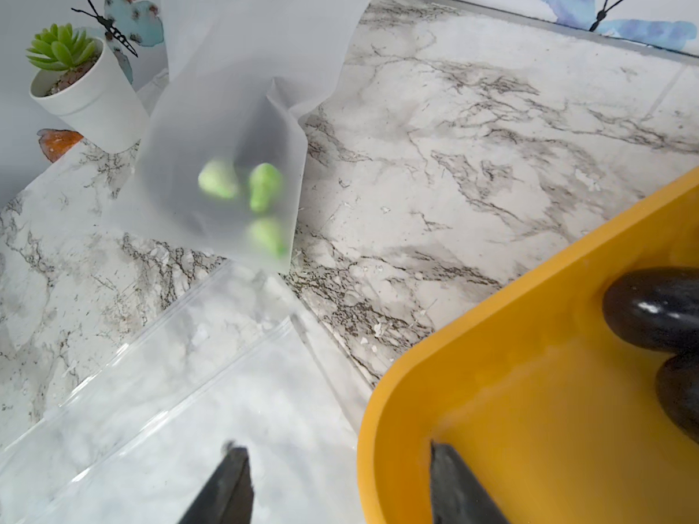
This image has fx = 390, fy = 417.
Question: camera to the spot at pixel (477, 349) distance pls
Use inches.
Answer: about 7.9 in

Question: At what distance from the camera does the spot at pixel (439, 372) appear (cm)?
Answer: about 19.7 cm

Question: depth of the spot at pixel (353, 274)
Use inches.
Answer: about 11.5 in

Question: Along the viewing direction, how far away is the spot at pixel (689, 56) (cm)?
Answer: about 31.9 cm

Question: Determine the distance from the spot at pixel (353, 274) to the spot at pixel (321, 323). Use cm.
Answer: about 4.2 cm

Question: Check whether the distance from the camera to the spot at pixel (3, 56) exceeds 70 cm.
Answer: no

